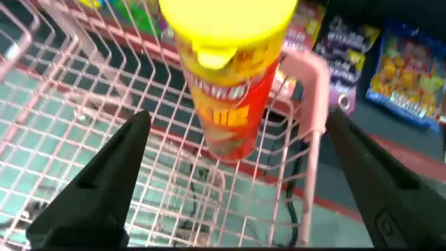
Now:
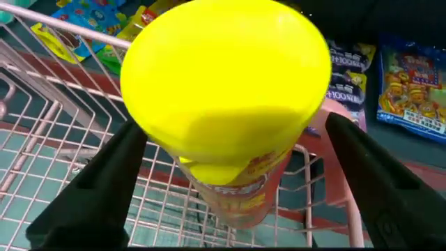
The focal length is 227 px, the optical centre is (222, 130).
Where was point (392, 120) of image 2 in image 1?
[379, 100]
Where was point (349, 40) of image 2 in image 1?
[357, 20]
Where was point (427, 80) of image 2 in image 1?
[420, 68]
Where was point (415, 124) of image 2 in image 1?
[399, 106]
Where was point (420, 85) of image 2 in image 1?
[413, 71]
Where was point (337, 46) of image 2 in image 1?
[344, 24]
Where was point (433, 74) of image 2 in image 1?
[427, 63]
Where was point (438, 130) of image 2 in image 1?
[419, 113]
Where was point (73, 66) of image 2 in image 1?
[90, 9]
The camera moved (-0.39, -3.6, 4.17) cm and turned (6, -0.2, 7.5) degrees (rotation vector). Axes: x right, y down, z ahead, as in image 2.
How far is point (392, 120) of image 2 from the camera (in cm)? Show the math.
In image 1: (379, 100)
Lens distortion: small
Corrected for the turn = (379, 100) rotated by (-6, 0.2, -7.5) degrees = (374, 104)
Shift in x = 374 - 392 = -18 px
Pixels from centre = 374 - 222 = 152 px
Depth = (focal length * move right - pixels from centre * move ahead) / shift = (227 * (-0.39) - 152 * 4.17) / (-18) = (-88.53 - 633.84) / (-18) = -722.37 / (-18) = 40.1 cm
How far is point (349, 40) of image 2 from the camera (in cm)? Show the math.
In image 1: (357, 20)
Lens distortion: small
Corrected for the turn = (357, 20) rotated by (-6, 0.2, -7.5) degrees = (338, 32)
Shift in x = 338 - 349 = -11 px
Pixels from centre = 338 - 222 = 116 px
Depth = (focal length * move right - pixels from centre * move ahead) / shift = (227 * (-0.39) - 116 * 4.17) / (-11) = (-88.53 - 483.72) / (-11) = -572.25 / (-11) = 52.0 cm
